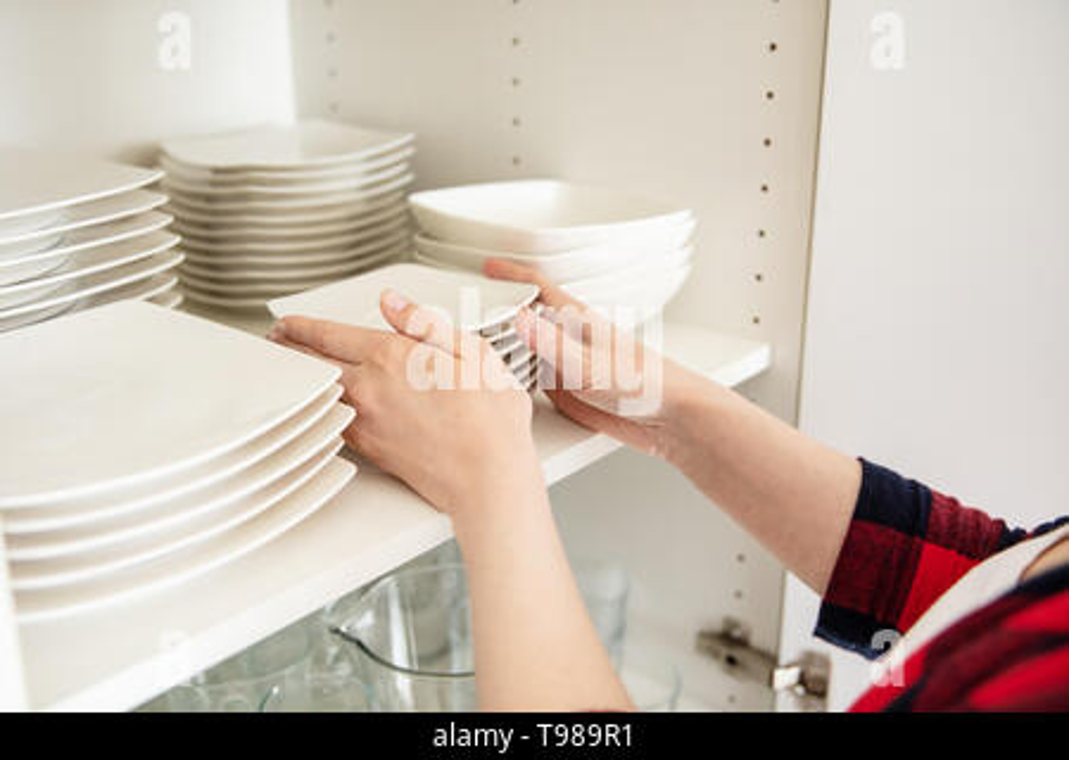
Operator: The white dish at [186, 502] is how far from the camera? Answer in a sentence.
Robot: It's 0.856 m away.
Operator: whats closer to the camera the white plate at [188, 556] or the square white bowl at [540, 217]
Answer in a sentence.
Robot: The white plate is closer to the camera.
Operator: Compute the real length of the square white bowl at [540, 217]. Tell me briefly.
Robot: 0.229 m, roughly.
Operator: How far apart, point to point, are the square white bowl at [540, 217] and the white plate at [188, 556]? Tell me briefly.
Robot: Somewhere around 0.524 m.
